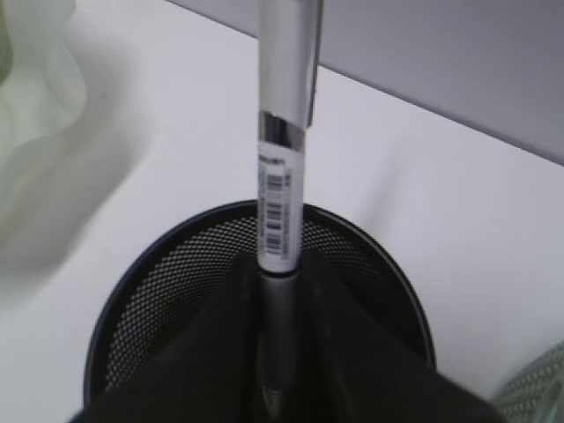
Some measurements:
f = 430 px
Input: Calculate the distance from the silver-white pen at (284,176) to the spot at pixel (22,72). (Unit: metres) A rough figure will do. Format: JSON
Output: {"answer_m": 0.26}
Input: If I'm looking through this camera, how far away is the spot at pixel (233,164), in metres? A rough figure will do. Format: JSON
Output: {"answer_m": 0.25}
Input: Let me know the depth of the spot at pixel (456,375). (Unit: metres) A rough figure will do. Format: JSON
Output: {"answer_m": 0.19}
